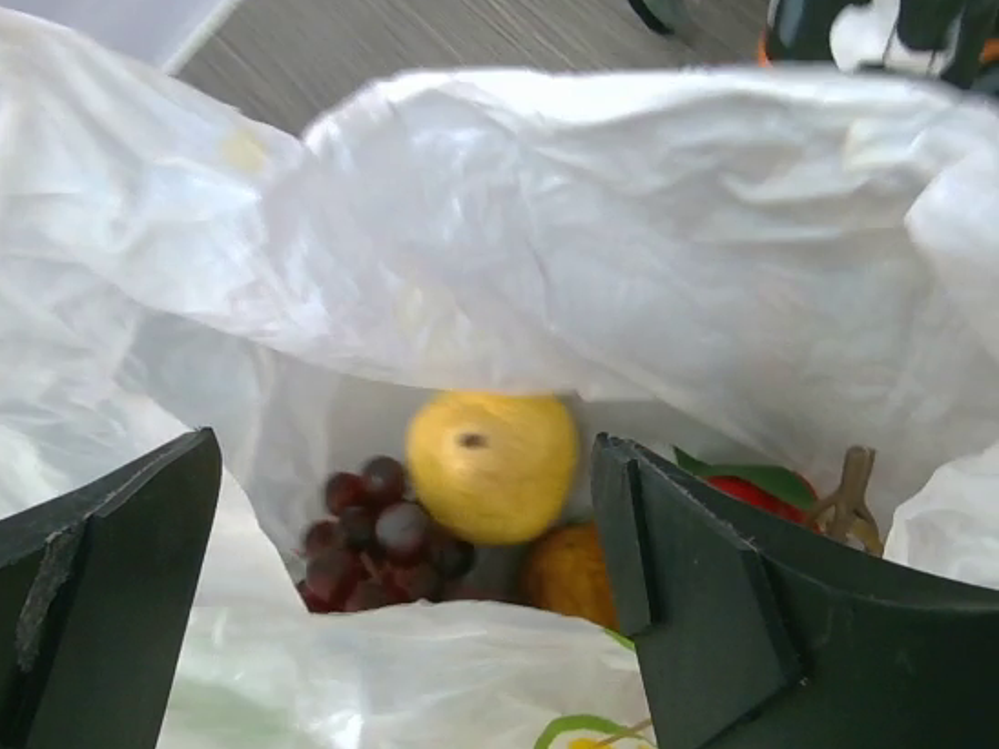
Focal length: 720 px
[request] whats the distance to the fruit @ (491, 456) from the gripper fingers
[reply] About 11.9 centimetres.
